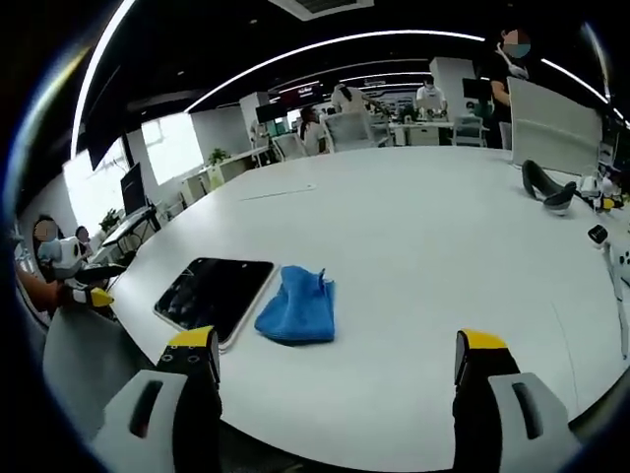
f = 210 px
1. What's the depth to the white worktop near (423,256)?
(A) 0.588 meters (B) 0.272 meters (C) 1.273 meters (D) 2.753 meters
(B)
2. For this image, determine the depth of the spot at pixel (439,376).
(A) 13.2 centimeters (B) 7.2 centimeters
(A)
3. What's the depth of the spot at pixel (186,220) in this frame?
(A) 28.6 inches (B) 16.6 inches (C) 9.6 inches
(A)
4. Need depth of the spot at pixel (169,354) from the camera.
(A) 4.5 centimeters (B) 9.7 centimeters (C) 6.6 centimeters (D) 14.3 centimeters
(C)
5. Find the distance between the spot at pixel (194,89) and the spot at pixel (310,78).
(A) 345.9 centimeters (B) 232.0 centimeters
(A)
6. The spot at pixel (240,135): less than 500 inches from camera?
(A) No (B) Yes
(B)
